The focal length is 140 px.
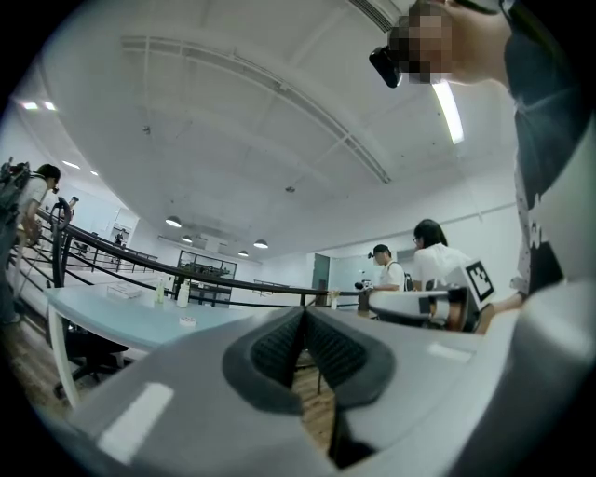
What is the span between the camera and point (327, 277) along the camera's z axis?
18.247 ft

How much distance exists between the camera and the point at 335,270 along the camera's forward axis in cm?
575.3

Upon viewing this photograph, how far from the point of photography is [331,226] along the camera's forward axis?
4.12 m

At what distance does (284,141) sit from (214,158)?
185.1 cm

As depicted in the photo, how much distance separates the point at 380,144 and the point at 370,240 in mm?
2087

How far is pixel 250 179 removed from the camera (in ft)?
11.69

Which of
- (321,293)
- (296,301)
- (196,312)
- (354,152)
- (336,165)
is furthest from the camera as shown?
(296,301)

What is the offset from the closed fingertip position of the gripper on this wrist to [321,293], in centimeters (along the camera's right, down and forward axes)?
(28.8, 76.7, 185.9)

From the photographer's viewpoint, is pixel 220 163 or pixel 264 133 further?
pixel 220 163

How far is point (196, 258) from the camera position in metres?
5.73

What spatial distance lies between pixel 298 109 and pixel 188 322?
2.70 meters

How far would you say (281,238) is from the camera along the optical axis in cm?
610.3

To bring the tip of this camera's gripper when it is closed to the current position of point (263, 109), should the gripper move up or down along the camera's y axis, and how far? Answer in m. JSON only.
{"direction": "up", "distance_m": 2.214}

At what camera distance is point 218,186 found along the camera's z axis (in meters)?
3.85

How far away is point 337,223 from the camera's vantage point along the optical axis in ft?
13.08

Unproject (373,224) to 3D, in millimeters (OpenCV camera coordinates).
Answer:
(1723, -336, 3126)

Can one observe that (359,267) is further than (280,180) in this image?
Yes

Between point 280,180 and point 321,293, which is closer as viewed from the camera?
point 321,293

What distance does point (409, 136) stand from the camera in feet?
5.84

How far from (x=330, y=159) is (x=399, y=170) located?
1553mm

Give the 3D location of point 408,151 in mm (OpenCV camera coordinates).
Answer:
(2054, -1673, 2063)

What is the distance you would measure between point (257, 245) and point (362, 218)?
367.4 centimetres

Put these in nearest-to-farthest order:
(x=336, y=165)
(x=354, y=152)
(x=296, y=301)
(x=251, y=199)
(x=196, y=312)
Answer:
(x=196, y=312)
(x=354, y=152)
(x=336, y=165)
(x=296, y=301)
(x=251, y=199)

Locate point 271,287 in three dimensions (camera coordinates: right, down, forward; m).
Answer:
(-0.351, 0.578, 1.574)

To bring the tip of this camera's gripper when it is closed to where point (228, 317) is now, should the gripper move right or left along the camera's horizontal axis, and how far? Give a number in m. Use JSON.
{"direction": "left", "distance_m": 0.597}

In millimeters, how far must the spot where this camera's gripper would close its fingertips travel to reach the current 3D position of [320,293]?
2018

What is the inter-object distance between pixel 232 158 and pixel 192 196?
2618mm
